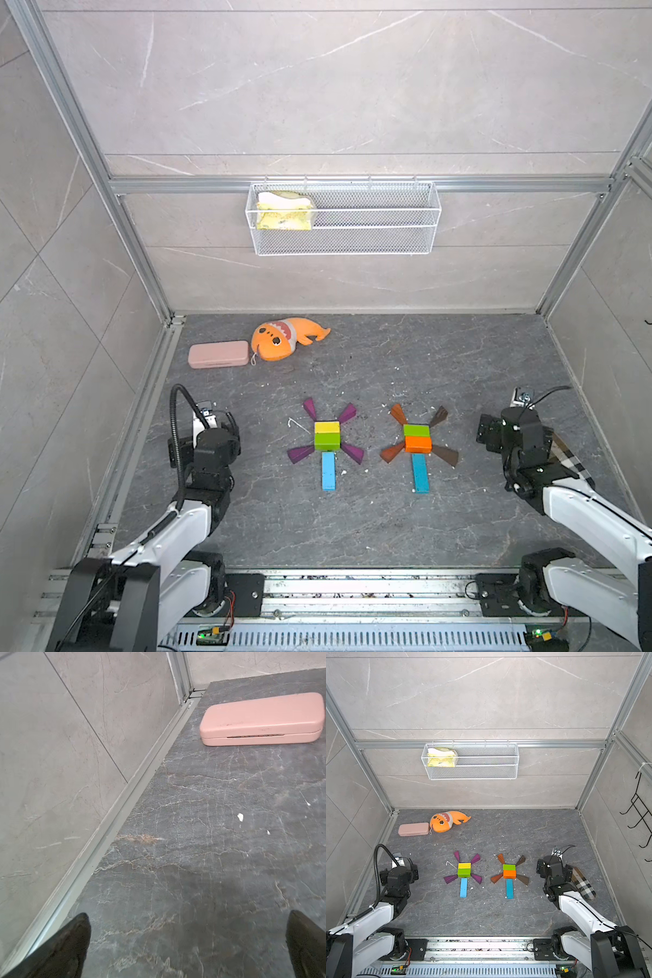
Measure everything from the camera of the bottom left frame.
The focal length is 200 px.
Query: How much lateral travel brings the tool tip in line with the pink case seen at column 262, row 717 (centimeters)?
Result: 10.0 cm right
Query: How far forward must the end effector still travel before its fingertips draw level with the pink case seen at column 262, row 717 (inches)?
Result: 9.0 in
